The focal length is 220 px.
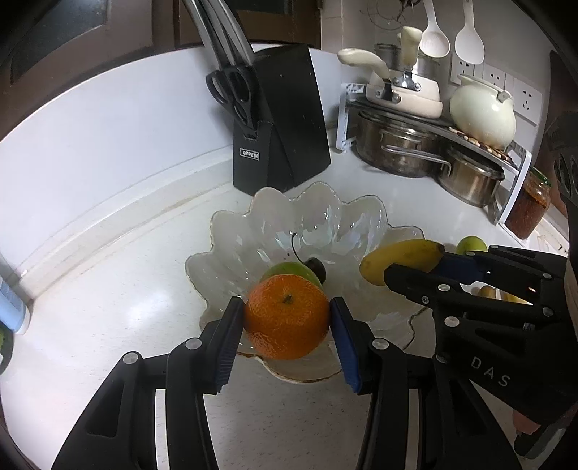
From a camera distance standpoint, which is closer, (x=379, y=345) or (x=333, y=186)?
(x=379, y=345)

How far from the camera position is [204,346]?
0.246 feet

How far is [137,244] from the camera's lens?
0.268 meters

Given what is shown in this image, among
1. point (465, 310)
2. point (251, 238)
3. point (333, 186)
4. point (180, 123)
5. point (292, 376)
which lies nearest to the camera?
point (465, 310)

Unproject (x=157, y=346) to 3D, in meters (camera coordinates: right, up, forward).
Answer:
(-0.121, -0.094, 0.167)

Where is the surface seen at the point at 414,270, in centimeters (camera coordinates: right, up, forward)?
(7.7, -1.5, 11.7)

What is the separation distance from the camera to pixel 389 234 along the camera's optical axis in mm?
201

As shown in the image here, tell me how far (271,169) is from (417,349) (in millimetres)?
279

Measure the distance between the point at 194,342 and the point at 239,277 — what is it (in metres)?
0.118

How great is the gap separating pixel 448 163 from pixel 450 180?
0.129 ft

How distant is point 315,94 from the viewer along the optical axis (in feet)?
0.886

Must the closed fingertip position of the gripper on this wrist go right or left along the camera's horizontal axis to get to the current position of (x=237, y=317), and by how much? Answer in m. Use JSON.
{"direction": "left", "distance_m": 0.023}

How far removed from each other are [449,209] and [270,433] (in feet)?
1.392

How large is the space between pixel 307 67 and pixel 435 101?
0.274m

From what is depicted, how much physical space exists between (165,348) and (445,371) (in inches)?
8.17

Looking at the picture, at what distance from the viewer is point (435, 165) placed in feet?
1.237

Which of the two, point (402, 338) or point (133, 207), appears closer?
point (402, 338)

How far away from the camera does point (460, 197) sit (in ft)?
1.136

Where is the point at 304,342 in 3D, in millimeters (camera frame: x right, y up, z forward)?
(9, -46, 99)

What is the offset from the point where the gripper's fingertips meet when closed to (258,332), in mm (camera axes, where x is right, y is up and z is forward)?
(-13, -7, -30)

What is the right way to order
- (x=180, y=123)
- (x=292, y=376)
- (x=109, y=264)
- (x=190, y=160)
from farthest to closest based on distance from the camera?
(x=190, y=160), (x=180, y=123), (x=109, y=264), (x=292, y=376)

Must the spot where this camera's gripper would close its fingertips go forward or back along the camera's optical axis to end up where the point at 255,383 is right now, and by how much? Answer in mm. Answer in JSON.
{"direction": "forward", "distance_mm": 19}

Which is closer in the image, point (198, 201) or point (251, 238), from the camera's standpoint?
point (251, 238)

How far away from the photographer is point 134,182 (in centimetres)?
27.1

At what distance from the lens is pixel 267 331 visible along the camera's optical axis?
99mm

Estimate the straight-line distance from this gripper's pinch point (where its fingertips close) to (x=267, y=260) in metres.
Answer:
0.093

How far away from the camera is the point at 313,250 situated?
0.234 meters
